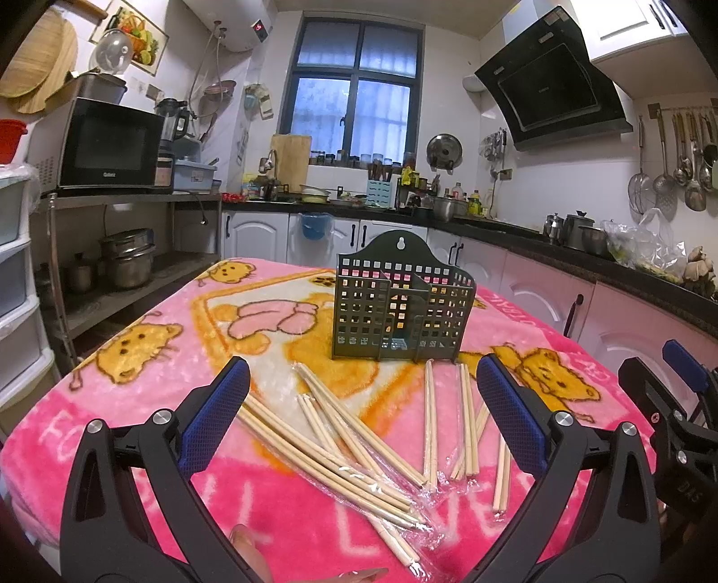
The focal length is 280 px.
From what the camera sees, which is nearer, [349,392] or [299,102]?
[349,392]

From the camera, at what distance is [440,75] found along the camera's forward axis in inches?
70.92

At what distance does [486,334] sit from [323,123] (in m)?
2.166

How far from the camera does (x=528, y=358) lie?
363mm

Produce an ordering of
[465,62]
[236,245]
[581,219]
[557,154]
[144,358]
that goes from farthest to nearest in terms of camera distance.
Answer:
[465,62] → [236,245] → [557,154] → [581,219] → [144,358]

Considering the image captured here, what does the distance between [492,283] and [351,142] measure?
1.715 meters

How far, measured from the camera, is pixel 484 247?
3.144 feet

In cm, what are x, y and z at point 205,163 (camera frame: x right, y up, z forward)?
(-107.5, 85.9, 158.9)

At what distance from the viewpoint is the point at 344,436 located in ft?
0.681

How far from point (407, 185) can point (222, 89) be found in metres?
1.529

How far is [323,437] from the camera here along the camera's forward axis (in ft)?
0.672

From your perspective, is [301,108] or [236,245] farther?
[301,108]

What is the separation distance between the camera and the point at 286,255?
5.176 feet

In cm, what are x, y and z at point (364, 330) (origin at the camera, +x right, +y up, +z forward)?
(0.7, -5.5, 33.6)

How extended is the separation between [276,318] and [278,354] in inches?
4.41

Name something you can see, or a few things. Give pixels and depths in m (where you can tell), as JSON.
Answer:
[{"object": "pink blanket-covered table", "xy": [134, 403], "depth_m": 0.183}, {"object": "microwave", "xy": [107, 148]}, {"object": "dark green perforated utensil basket", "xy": [401, 305]}]

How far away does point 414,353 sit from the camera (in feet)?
1.134

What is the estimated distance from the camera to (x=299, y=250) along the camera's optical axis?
1575 millimetres
